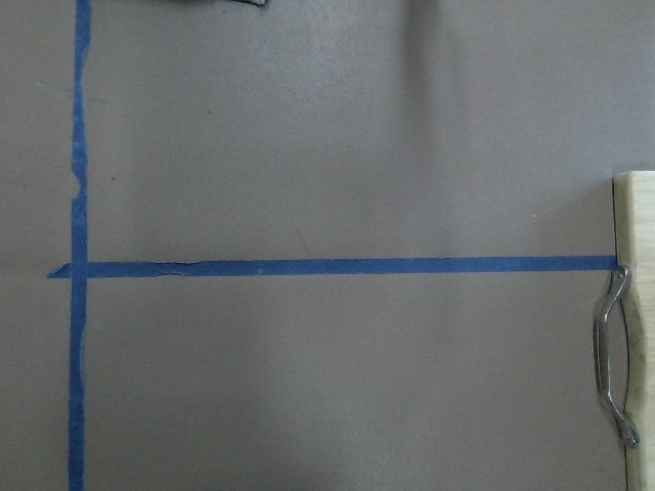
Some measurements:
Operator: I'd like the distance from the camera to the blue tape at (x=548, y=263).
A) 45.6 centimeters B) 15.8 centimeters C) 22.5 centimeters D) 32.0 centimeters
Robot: D)
